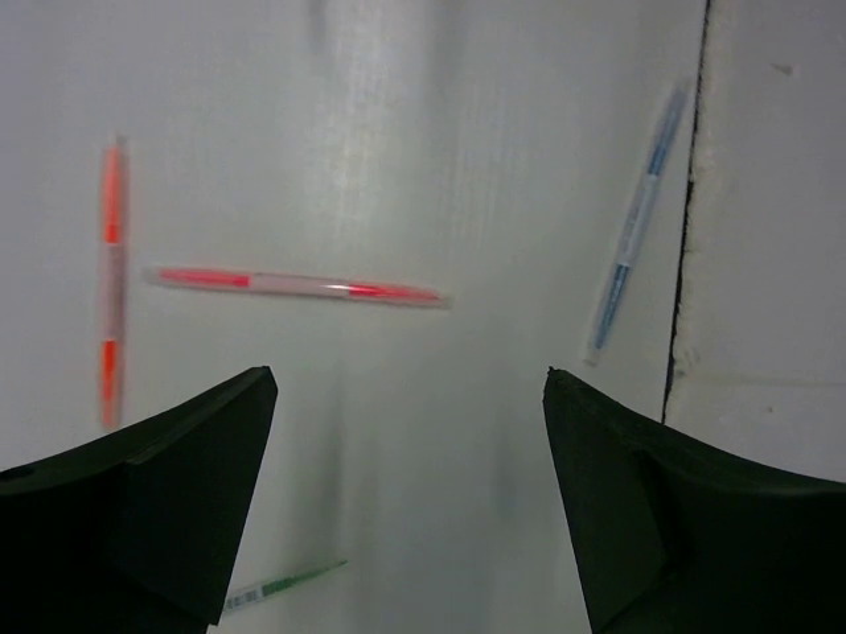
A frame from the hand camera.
Q: Which direction, left or right, in the camera's frame, would you tell someone to slide the blue pen at (x=648, y=190) so it sits level with the gripper side to side?
A) right
B) left
A: B
Q: If a reach ended at the blue pen at (x=648, y=190) instead of the red pen at (x=113, y=188), which way must the arm go to fix it, left or right?
A) left
B) right
A: A
